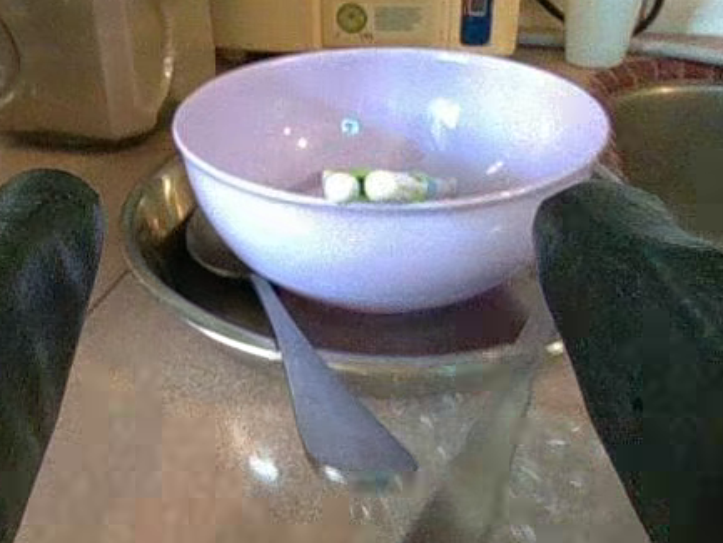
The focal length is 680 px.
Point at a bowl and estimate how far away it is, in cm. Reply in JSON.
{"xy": [496, 126], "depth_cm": 26.9}
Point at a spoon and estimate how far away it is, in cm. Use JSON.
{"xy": [348, 443], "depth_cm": 13.6}
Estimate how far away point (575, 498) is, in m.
0.17
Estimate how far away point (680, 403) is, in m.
0.07
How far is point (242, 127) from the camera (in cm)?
26.9
